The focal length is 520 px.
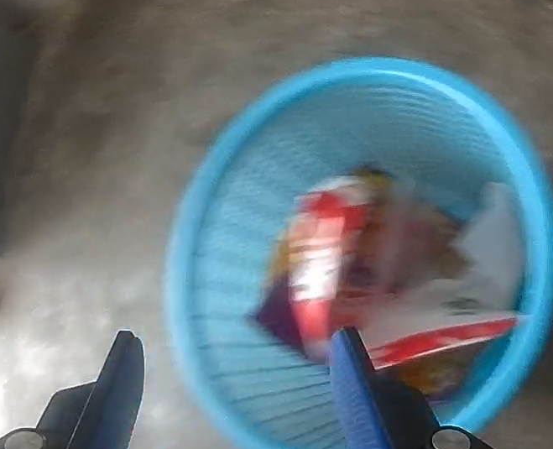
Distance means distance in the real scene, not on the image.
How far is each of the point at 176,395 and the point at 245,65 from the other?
1.478 feet

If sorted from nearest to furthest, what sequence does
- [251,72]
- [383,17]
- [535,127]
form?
[535,127] → [383,17] → [251,72]

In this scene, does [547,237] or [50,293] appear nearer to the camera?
[547,237]

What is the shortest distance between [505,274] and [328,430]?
14.9 cm

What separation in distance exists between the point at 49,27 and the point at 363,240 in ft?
3.772

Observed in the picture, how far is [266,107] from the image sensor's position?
0.356 meters

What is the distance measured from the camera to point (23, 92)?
1103 mm

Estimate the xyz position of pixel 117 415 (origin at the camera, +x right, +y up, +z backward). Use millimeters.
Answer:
(-31, -37, -93)

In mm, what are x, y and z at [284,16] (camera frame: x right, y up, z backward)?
(15, 285, -668)

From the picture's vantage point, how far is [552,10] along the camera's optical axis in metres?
0.449

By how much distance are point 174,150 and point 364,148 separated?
40.2 cm

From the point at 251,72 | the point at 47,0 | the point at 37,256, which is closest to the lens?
the point at 251,72

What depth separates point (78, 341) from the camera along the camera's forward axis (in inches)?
30.17

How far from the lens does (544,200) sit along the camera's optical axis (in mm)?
234

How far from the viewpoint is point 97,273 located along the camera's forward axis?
2.538 ft

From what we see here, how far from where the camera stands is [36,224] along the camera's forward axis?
927mm

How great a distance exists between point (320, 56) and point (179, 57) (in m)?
0.273

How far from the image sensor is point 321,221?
0.328m

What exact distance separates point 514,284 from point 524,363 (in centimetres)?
8.6

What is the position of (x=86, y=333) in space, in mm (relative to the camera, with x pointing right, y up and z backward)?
(-294, -171, -755)

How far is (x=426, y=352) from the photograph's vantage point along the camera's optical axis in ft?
0.884

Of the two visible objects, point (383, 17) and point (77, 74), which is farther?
point (77, 74)

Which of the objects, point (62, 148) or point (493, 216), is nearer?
point (493, 216)
